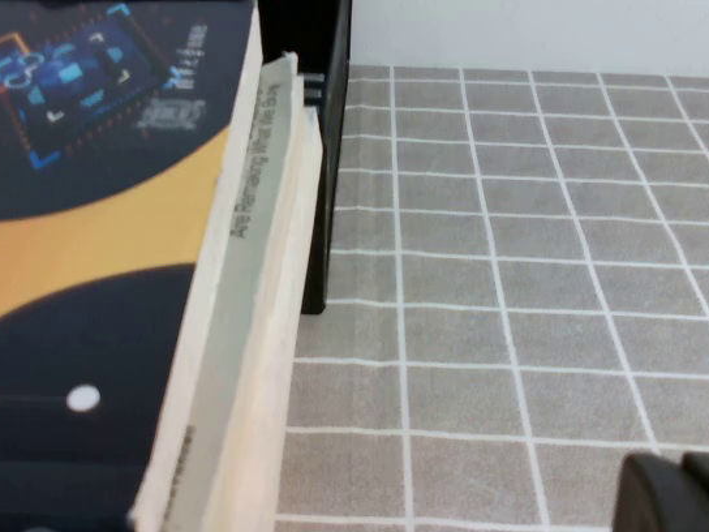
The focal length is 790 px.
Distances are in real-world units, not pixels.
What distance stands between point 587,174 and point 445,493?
252 mm

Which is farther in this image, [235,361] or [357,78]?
[357,78]

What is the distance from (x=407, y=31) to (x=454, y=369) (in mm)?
295

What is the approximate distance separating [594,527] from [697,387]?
98mm

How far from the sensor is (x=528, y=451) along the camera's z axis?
0.324 m

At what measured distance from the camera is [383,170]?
47.2 centimetres

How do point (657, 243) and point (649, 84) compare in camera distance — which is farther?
point (649, 84)

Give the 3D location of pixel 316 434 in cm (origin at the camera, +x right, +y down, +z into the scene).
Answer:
(-1.6, 7.0, 32.3)

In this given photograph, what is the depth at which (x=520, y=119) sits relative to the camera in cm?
52.7

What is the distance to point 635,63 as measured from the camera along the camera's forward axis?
1.910ft

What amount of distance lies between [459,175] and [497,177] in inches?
0.89

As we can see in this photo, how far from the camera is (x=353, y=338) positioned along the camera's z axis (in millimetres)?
365

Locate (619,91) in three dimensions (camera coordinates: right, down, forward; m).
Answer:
(0.187, -0.122, 0.565)

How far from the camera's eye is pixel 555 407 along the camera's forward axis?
0.343 metres

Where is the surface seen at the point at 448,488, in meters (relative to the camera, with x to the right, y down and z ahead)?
(0.037, 0.088, 0.308)

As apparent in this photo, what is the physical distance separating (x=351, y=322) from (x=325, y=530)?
0.358 feet

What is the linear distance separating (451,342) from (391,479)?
0.082 meters

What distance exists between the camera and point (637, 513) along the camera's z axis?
0.341ft

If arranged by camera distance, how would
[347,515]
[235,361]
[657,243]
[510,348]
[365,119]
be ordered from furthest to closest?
[365,119], [657,243], [510,348], [347,515], [235,361]

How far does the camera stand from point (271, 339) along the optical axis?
18.4 cm

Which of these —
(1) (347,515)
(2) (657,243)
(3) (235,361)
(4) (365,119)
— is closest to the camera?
(3) (235,361)

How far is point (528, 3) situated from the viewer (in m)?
0.551

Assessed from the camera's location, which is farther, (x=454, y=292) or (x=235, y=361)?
(x=454, y=292)
